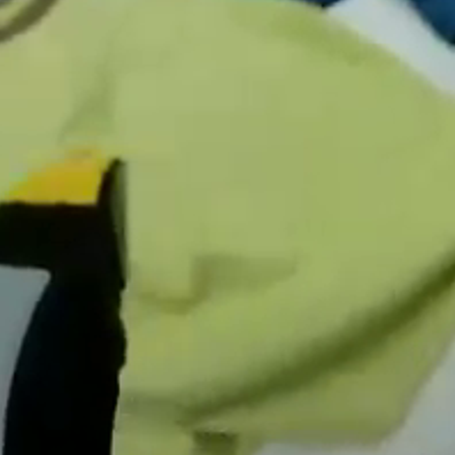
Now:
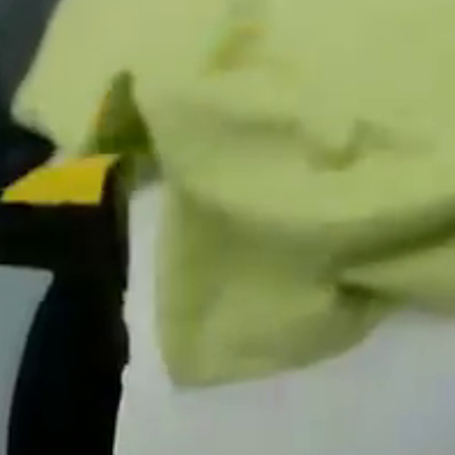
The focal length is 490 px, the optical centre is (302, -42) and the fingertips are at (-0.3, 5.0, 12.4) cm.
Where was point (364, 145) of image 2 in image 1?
[211, 283]
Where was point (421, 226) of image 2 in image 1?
[288, 361]
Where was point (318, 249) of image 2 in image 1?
[170, 401]
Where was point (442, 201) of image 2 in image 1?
[309, 331]
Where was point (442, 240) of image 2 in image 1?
[310, 377]
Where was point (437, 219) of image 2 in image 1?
[305, 352]
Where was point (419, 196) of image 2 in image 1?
[283, 326]
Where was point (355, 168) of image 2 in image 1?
[200, 310]
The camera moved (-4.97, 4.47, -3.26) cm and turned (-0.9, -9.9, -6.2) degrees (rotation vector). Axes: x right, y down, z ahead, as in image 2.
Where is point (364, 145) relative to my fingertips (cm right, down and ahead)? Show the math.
Match in image 1: (211, 283)
Lens distortion: too large to triangulate
Depth ≈ 21.1 cm
Right of the camera ≈ 2.8 cm
Down from the camera ≈ 8.6 cm
Offset = (right, down, depth) − fingertips = (2.8, 8.6, 21.1) − (-0.3, 5.0, 12.4) = (3.1, 3.6, 8.7) cm
Is that point where the fingertips would close? no
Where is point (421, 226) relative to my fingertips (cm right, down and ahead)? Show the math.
Match in image 1: (288, 361)
Lens distortion: too large to triangulate
Depth ≈ 17.1 cm
Right of the camera ≈ 4.8 cm
Down from the camera ≈ 10.7 cm
Offset = (right, down, depth) − fingertips = (4.8, 10.7, 17.1) − (-0.3, 5.0, 12.4) = (5.1, 5.7, 4.7) cm
Is that point where the fingertips would close? no
